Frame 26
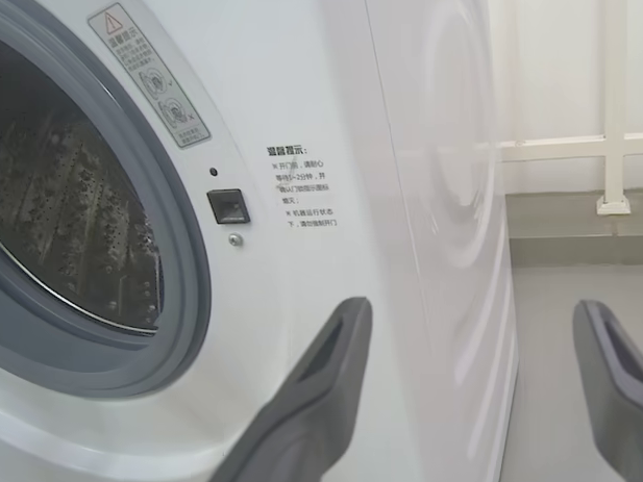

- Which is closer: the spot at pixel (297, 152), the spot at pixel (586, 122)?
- Should be the spot at pixel (297, 152).
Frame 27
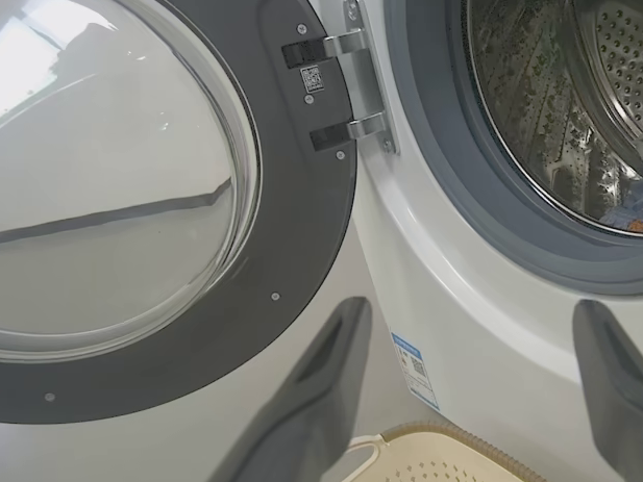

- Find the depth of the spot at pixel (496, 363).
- Around 47.7 centimeters.
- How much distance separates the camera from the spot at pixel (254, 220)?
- Roughly 48.9 centimeters.
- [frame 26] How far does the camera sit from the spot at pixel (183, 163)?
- Roughly 33.9 centimeters.
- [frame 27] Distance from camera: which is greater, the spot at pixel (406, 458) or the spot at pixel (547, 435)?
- the spot at pixel (406, 458)
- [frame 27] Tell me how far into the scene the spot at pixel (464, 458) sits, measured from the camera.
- Looks like 48.7 centimeters.
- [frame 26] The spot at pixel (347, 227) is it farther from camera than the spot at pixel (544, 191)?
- No
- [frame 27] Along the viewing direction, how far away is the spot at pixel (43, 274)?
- The depth is 46.6 centimeters.
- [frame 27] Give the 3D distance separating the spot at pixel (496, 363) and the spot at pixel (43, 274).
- Around 39.2 centimeters, point to point.
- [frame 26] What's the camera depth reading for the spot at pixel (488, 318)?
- Depth: 56.5 centimeters.
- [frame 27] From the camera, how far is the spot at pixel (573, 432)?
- It's 41.4 centimeters away.
